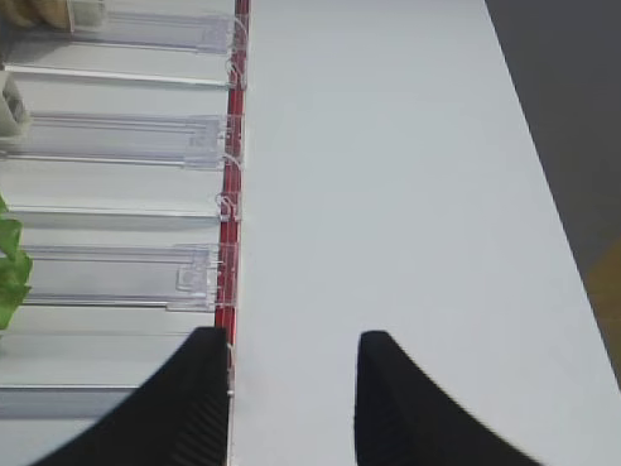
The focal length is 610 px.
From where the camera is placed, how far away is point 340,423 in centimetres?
30.4

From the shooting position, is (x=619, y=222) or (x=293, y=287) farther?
(x=619, y=222)

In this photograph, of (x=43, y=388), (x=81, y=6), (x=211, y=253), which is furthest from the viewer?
(x=81, y=6)

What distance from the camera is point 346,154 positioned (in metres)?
0.408

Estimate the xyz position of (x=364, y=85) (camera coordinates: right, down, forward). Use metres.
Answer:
(0.039, -0.108, 0.451)

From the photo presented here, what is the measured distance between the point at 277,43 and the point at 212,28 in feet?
0.173

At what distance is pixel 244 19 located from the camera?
47.0 centimetres

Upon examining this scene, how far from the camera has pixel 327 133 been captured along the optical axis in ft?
1.373

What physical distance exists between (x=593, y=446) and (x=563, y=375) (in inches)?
1.46

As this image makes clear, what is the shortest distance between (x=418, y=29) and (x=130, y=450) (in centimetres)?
47.5

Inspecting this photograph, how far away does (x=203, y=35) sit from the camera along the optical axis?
47.3 cm

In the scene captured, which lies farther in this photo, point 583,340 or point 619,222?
point 619,222

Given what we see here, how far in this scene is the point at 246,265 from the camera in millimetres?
349

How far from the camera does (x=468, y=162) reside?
415 mm

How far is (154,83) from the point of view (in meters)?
0.438

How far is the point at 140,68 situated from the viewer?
17.59 inches

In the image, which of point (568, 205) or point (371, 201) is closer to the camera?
point (371, 201)

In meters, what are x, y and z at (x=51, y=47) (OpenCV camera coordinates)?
(-0.189, -0.136, 0.450)

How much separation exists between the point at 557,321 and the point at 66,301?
269mm

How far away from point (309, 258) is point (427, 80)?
188mm

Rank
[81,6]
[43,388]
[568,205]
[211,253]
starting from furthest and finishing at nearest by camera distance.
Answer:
1. [568,205]
2. [81,6]
3. [211,253]
4. [43,388]

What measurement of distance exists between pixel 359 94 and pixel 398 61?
5.1 cm

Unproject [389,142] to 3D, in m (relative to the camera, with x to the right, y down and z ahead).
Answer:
(0.054, -0.062, 0.420)
